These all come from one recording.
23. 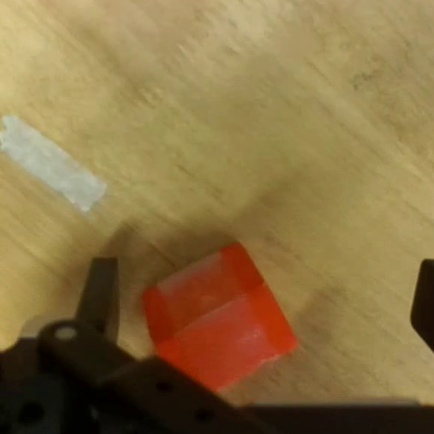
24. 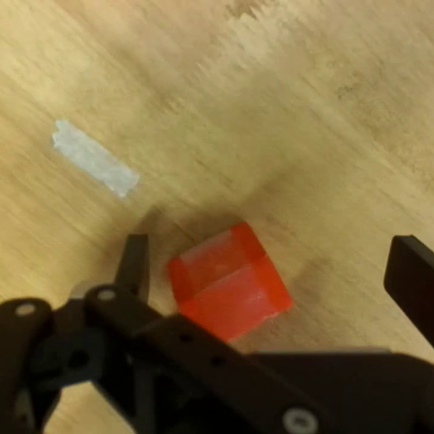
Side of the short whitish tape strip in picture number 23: left.
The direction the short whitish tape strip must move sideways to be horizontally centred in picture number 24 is right.
